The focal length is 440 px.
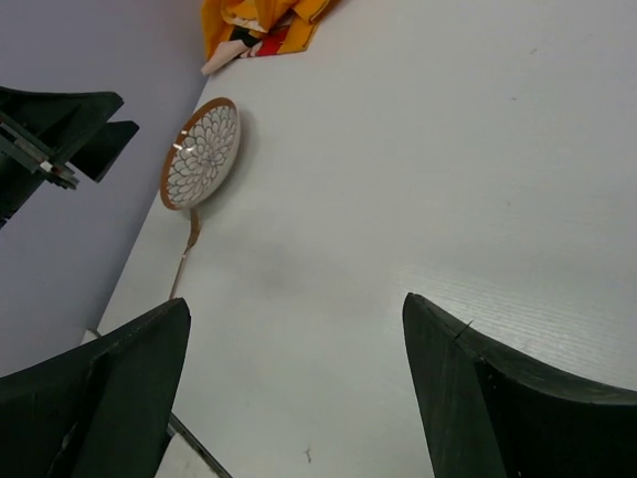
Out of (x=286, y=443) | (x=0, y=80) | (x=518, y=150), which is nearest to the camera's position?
(x=518, y=150)

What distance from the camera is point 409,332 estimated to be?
0.143 meters

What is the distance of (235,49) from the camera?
31.67 inches

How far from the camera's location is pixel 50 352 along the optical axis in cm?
79.1

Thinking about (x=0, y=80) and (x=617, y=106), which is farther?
(x=0, y=80)

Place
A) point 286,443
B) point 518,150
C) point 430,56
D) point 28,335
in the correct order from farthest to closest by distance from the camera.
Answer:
point 28,335, point 430,56, point 286,443, point 518,150

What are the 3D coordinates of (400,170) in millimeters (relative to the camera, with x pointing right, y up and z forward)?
(85, 71, 459)

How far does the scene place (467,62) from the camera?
0.453 metres

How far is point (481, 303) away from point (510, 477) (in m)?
0.301

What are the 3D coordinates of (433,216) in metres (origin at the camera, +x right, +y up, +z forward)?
(0.108, 0.021, 0.412)

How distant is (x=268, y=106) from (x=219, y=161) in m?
0.120

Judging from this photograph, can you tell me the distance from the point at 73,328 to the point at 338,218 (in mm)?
613

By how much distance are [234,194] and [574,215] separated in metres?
0.457

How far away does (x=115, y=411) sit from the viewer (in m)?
0.092

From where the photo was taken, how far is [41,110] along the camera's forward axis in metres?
0.367

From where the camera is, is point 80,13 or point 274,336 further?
point 80,13

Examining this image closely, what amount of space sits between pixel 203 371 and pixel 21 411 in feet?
1.719

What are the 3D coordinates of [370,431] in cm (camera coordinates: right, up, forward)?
(4.5, -16.8, 37.7)

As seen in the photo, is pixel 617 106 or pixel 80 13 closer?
pixel 617 106

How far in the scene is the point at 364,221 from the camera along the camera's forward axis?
1.531 ft

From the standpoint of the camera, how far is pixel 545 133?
0.369 meters

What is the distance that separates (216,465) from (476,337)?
473mm

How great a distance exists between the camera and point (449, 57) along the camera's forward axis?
471 mm
